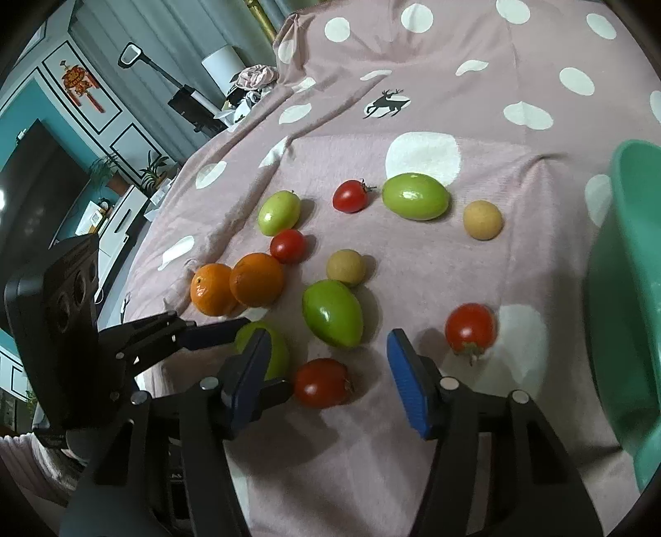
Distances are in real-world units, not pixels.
Based on this photo, what's the distance between the spot at pixel [116, 289] and the spot at pixel [162, 116]? Tell me briefly.
They're about 56.9 inches apart.
How far is the spot at pixel [150, 334] from me, looking through this camera? Tell me briefly.
Maybe 6.0 inches.
What's the distance from my viewpoint to the spot at pixel [413, 62]? Tell me briefly.
Roughly 14.3 inches from the viewpoint.
Which is the more faraway one, the spot at pixel [460, 184] or the spot at pixel [158, 246]? Tell me briefly.
The spot at pixel [158, 246] is further.
Next: the spot at pixel [162, 116] or the spot at pixel [220, 273], which is closer to the camera? Tell me briefly.
I'd say the spot at pixel [220, 273].
